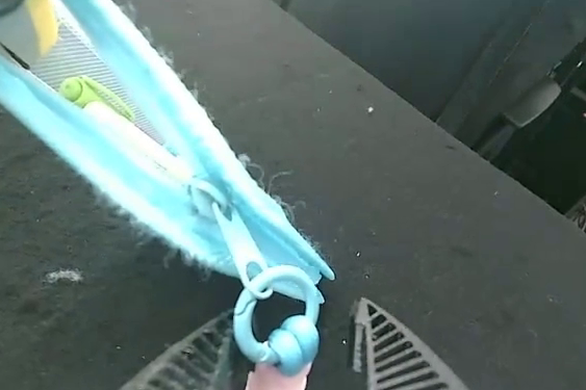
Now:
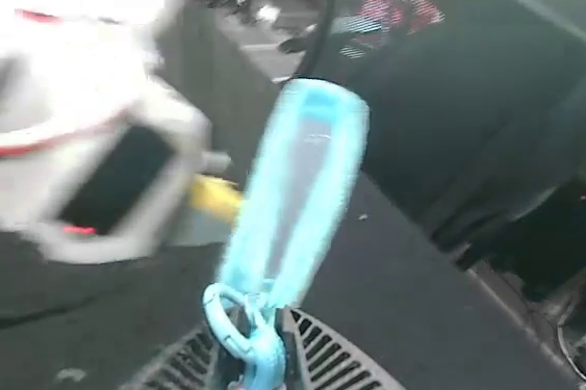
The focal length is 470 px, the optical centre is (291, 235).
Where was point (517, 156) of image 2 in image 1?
[523, 52]
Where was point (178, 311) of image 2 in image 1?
hidden
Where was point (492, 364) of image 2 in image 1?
[533, 242]
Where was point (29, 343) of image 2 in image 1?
[14, 245]
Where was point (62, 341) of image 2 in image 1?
[53, 242]
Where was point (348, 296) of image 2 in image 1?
[367, 185]
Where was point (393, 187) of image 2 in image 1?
hidden
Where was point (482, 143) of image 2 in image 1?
[485, 41]
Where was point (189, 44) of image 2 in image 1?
out of view
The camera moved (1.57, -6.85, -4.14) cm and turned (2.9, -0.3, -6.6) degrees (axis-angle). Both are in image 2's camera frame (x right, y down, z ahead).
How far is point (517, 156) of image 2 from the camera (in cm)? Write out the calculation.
In image 1: (523, 52)
Lens distortion: small
Without the rotation = (523, 52) rotated by (-2.9, 0.3, 6.6) degrees = (540, 106)
Shift in y = 106 - 156 = -50 px
Pixels from centre = 106 - 235 = -129 px
Depth = (focal length * move down - pixels from centre * move ahead) / shift = (470 * (-6.85) - (-129) * (-4.14)) / (-50) = (-3219.5 - 534.06) / (-50) = -3753.56 / (-50) = 75.1 cm
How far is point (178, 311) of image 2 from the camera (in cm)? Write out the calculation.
In image 1: hidden, so can't triangulate
Estimated depth ~ 35.6 cm
